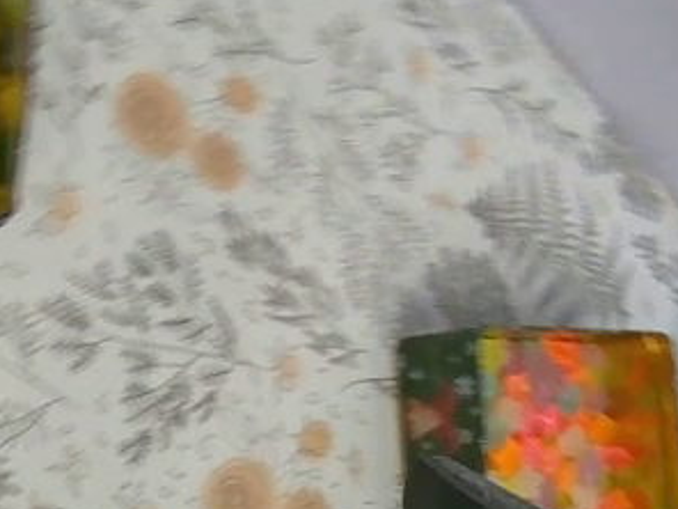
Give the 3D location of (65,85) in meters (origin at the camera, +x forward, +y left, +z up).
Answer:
(0.427, 0.120, 0.075)

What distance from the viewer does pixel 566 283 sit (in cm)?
64.6

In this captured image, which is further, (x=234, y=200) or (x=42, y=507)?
(x=234, y=200)

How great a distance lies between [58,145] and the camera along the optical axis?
1.375 ft

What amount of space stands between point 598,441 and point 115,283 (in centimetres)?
33.0

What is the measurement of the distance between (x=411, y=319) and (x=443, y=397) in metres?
0.055

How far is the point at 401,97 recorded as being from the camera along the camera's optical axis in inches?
22.60

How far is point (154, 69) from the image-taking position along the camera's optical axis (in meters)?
0.463

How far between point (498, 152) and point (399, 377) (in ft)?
0.543

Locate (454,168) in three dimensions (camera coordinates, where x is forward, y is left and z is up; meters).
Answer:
(0.594, -0.062, 0.047)

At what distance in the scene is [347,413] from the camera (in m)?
0.505

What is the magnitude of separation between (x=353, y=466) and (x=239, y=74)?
0.203 meters

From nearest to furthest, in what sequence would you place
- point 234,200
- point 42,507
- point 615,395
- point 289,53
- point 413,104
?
point 42,507
point 234,200
point 289,53
point 413,104
point 615,395

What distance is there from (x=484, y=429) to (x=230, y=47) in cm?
22.7

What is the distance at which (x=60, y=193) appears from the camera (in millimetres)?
416

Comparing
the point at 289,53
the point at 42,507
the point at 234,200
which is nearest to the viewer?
the point at 42,507

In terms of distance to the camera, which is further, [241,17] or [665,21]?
[665,21]

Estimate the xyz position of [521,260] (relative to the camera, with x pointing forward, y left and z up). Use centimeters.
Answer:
(62.0, -10.3, -0.5)

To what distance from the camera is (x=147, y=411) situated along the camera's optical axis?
1.397ft

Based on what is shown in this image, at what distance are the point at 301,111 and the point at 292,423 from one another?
159 mm

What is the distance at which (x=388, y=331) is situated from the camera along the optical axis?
535 mm

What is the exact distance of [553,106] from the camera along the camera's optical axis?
0.667 meters

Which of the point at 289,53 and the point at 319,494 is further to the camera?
the point at 289,53
